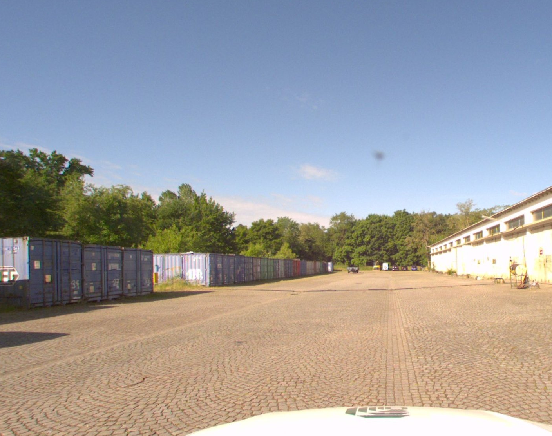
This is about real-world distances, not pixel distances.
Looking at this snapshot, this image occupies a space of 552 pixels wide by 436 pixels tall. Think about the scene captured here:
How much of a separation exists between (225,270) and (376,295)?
656 inches

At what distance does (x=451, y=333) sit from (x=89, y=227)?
5225 centimetres

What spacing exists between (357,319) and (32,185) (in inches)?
1660

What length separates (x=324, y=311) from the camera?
42.1 ft

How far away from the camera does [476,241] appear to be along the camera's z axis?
123ft

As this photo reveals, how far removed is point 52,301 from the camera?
57.2 ft

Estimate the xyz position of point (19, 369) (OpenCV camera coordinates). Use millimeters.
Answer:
(-4000, 2478, 7176)

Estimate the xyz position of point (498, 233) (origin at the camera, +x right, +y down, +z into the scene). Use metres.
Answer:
(18.62, 1.09, 28.53)

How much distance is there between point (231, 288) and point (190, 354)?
2282cm

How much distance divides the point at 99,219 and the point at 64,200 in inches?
359

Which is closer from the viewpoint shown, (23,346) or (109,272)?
(23,346)

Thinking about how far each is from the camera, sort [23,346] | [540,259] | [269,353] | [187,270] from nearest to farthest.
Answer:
[269,353]
[23,346]
[540,259]
[187,270]

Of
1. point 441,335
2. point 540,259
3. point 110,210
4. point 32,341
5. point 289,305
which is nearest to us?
point 441,335

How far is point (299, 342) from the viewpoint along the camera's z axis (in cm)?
759

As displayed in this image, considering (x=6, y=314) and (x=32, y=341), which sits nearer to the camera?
(x=32, y=341)

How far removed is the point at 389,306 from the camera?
45.8 ft

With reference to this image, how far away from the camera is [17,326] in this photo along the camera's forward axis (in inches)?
492

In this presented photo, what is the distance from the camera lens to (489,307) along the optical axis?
1128 cm

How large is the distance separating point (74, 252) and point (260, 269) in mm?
24948

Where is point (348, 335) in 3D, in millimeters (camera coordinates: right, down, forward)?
(1603, 2538, 8029)

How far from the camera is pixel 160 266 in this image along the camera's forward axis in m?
31.7

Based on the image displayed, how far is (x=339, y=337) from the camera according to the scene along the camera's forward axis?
7911mm

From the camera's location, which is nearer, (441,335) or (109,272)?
(441,335)
